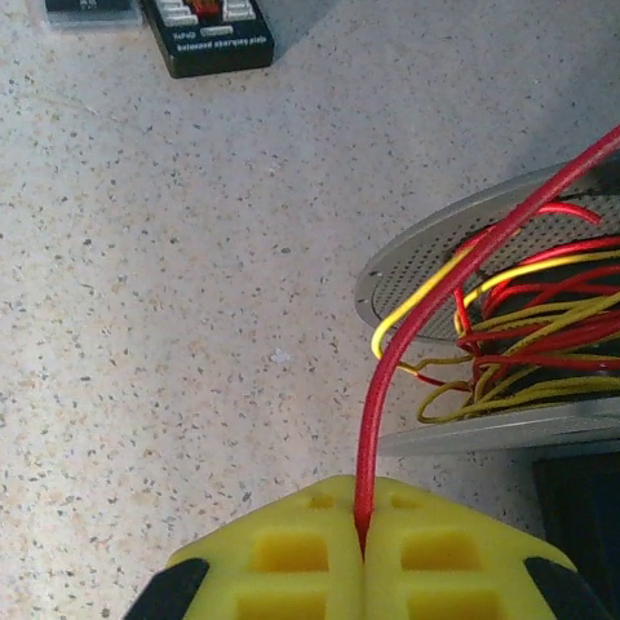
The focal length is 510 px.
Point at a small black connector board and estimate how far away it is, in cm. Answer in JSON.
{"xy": [204, 38], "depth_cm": 30.5}
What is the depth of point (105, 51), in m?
0.304
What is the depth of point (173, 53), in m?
0.297
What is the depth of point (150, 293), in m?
0.266
